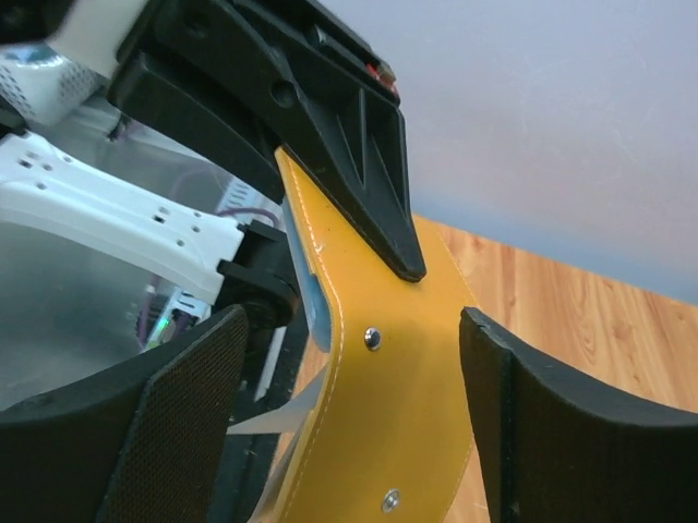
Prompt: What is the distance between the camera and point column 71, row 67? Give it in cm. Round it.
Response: approx. 59 cm

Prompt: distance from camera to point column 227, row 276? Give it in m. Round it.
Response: approx. 0.38 m

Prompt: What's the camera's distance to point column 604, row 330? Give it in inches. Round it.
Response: approx. 25 in

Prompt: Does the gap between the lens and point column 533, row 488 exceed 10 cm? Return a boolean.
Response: false

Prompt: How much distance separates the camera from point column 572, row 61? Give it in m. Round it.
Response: approx. 0.53 m

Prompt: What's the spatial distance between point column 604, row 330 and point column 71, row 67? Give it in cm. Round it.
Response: approx. 78 cm

